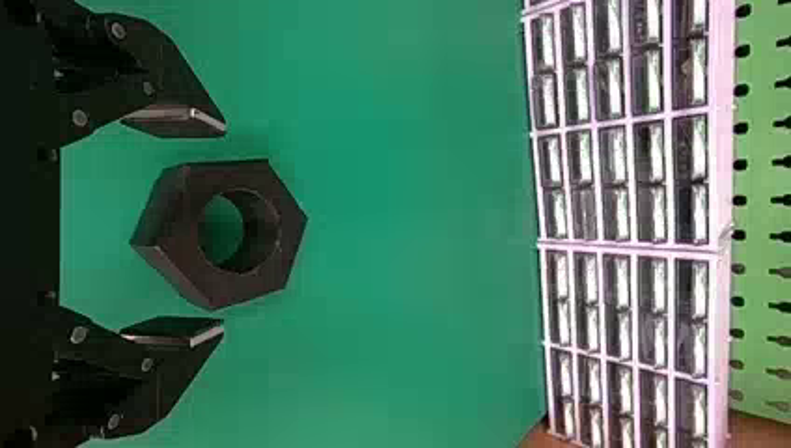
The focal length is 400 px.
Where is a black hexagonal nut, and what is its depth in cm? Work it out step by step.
Position in the image: (221, 284)
Opposite edges: (150, 199), (293, 258)
Apparent size = √((293 − 150)² + (258 − 199)²) = 155 px
Physical size ≈ 9.2 cm
Distance = focal length × physical size ÷ apparent size = 400 × 9.2 ÷ 155 = 23.7 cm
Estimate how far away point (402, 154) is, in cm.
40.7
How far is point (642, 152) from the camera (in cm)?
50.3
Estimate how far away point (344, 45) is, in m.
0.35
